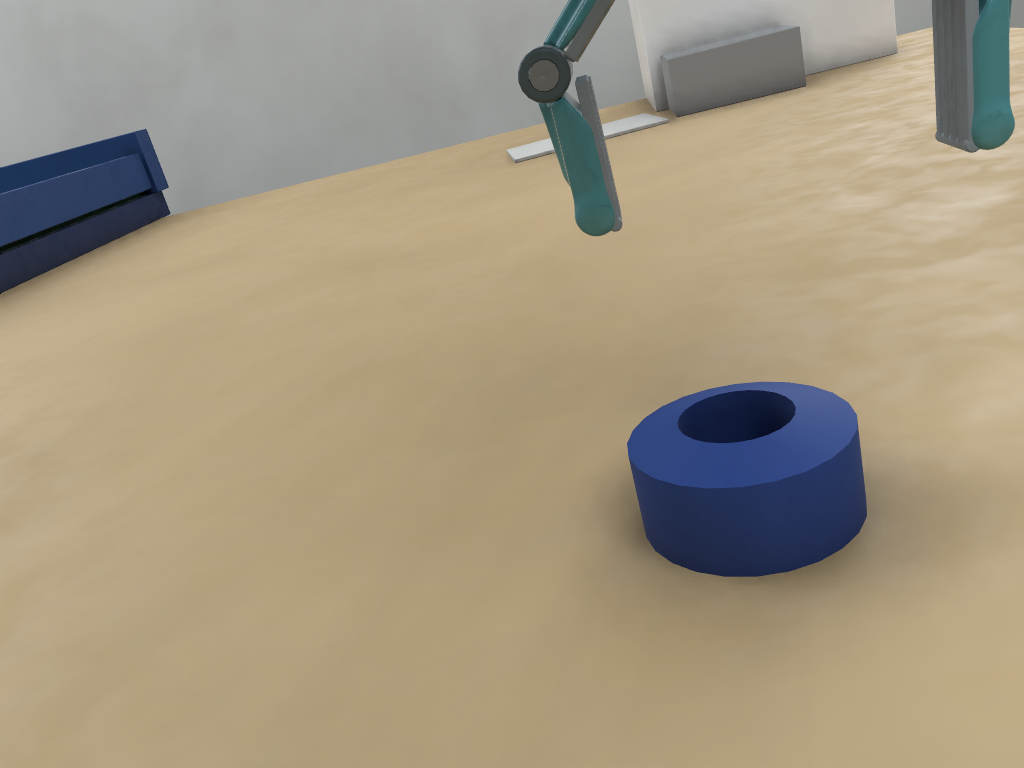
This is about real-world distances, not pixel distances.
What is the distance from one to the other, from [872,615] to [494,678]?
0.101 metres

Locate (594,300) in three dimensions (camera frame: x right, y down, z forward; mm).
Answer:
(51, -51, 534)

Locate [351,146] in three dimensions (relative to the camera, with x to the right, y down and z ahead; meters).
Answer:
(-0.431, -0.638, 2.340)

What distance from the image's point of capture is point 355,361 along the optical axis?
1.767ft

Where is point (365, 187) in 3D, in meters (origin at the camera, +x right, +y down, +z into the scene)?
(-0.232, -0.311, 1.379)

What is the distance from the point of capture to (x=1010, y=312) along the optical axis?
37.3 cm

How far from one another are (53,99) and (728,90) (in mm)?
1954

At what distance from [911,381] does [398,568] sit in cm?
20.8

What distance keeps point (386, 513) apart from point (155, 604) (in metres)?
0.090

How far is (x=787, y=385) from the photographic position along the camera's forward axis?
28.8 cm

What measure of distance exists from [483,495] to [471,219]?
593mm

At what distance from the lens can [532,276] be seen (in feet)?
2.043

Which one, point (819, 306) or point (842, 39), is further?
point (842, 39)

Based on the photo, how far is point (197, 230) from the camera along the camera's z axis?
1.400 meters

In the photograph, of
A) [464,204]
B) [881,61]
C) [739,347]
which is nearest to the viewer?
[739,347]

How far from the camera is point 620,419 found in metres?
0.370

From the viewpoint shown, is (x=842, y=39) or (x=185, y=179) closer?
(x=842, y=39)

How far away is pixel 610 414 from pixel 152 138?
234.7 cm

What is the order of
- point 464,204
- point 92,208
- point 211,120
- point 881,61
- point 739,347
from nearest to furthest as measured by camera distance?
point 739,347
point 464,204
point 881,61
point 92,208
point 211,120

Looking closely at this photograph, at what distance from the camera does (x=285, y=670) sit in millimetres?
265

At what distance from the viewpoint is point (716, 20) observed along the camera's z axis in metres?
1.293

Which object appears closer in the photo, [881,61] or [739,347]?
[739,347]

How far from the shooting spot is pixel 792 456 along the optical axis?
0.245 metres
